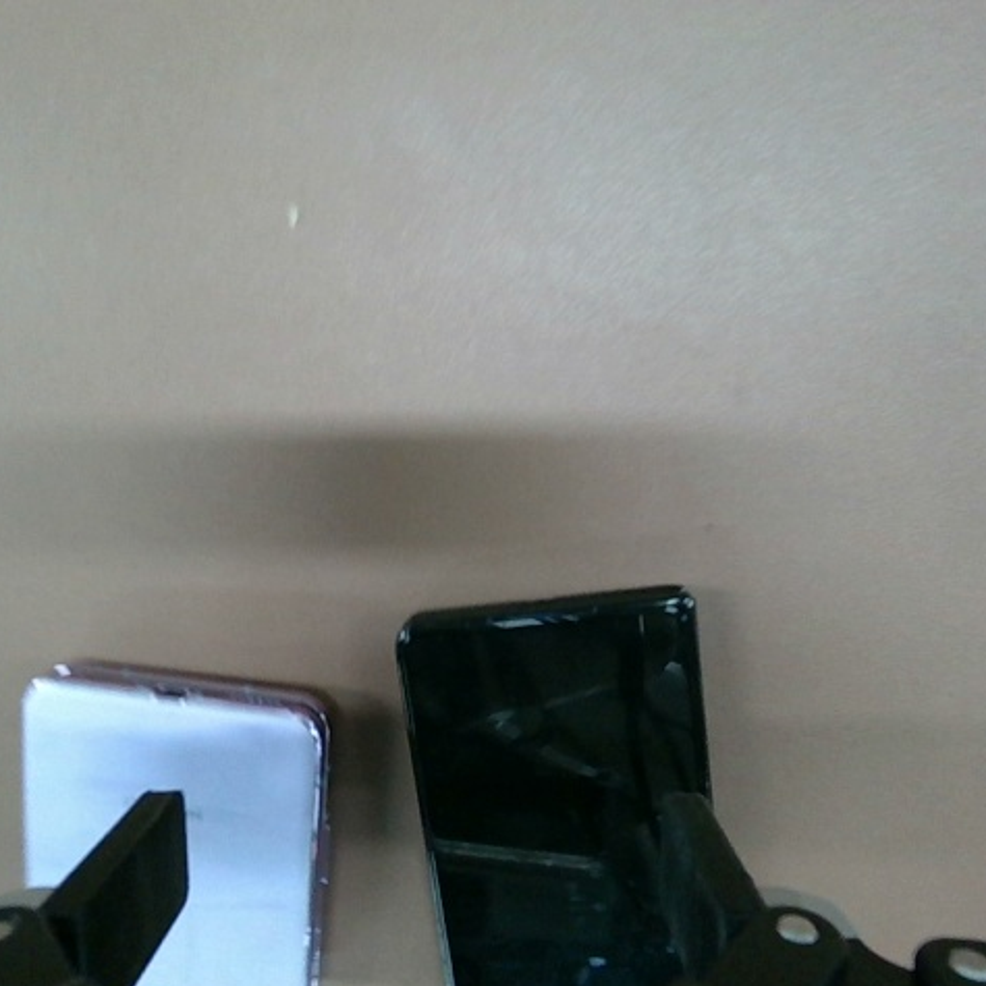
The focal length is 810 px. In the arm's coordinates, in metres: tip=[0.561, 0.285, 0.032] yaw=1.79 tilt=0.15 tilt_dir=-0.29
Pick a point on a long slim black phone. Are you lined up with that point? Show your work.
Long slim black phone: pixel (555, 715)
Where the gripper would land: (440, 742)
Gap right in the picture ≈ 0.027 m
Gap up in the picture ≈ 0.007 m
Picture right, in the arm's axes = (cos(yaw), sin(yaw)) = (cos(1.79), sin(1.79)) = (-0.217, 0.976)
Picture up, in the arm's axes = (-sin(yaw), cos(yaw)) = (-0.976, -0.217)
Move = gap right × picture right + gap up × picture up = 0.027 × (-0.217, 0.976) + 0.007 × (-0.976, -0.217) = (-0.013, 0.025) m
Target = tip + move = (0.561, 0.285) + (-0.013, 0.025) = (0.548, 0.310) m
Distance to move = √((-0.013)² + 0.025²) = 0.028 m
Lined up (within 0.02 m)? 0.028 ≥ 0.02, so no
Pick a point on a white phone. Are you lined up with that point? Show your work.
White phone: pixel (111, 731)
Where the gripper would land: (440, 742)
Gap right in the picture ≈ -0.079 m
Gap up in the picture ≈ 0.003 m
Picture right, in the arm's axes = (cos(yaw), sin(yaw)) = (cos(1.79), sin(1.79)) = (-0.217, 0.976)
Picture up, in the arm's axes = (-sin(yaw), cos(yaw)) = (-0.976, -0.217)
Move = gap right × picture right + gap up × picture up = -0.079 × (-0.217, 0.976) + 0.003 × (-0.976, -0.217) = (0.014, -0.078) m
Target = tip + move = (0.561, 0.285) + (0.014, -0.078) = (0.575, 0.207) m
Distance to move = √(0.014² + (-0.078)²) = 0.079 m
Lined up (within 0.02 m)? 0.079 ≥ 0.02, so no
